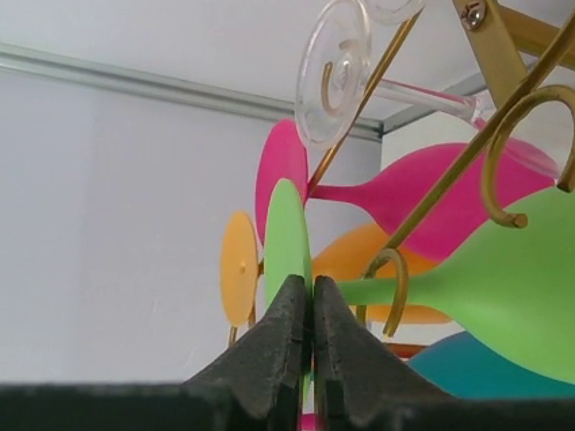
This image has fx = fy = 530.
Q: From this vantage point, how far off is the surface at column 559, row 269?
A: 6.4 inches
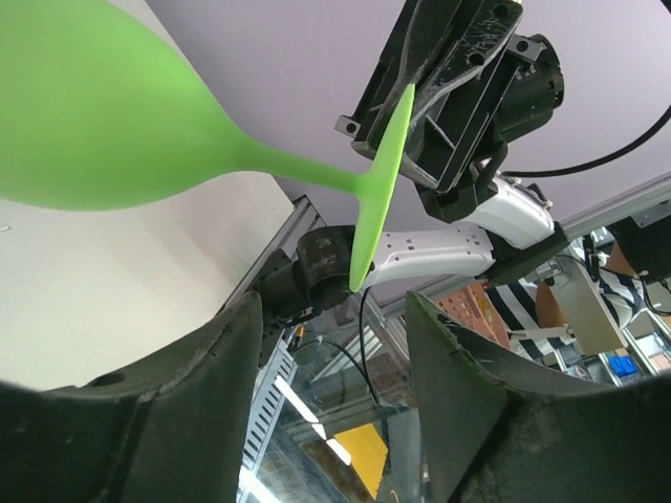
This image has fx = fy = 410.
Q: From this vantage point, how far off is the surface at column 453, row 124?
A: 8.9 inches
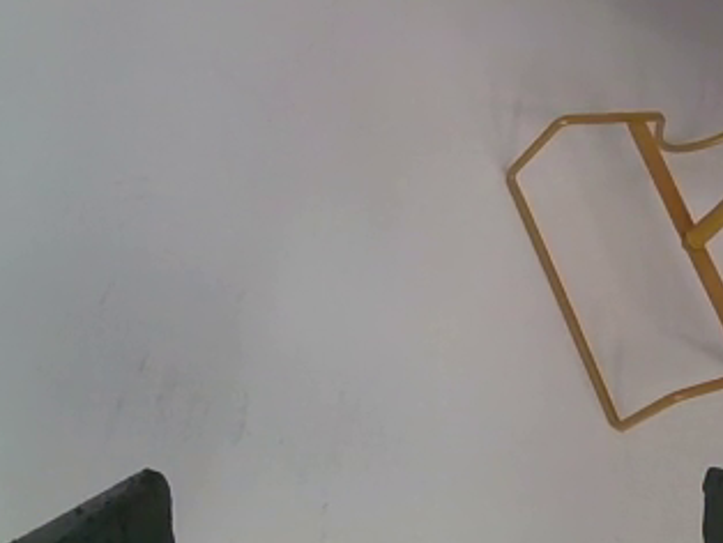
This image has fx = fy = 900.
Q: From this vantage point, how far off is the surface at column 507, row 17?
A: 21.4 inches
